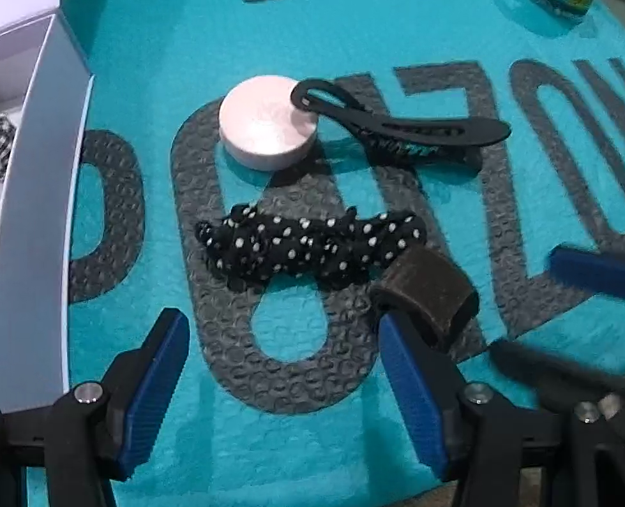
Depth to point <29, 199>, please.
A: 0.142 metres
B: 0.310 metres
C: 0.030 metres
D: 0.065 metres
A
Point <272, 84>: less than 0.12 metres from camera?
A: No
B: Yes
A
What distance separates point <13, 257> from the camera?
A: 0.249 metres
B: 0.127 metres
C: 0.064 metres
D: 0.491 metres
B
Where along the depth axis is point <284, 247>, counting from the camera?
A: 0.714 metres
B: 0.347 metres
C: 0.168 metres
C
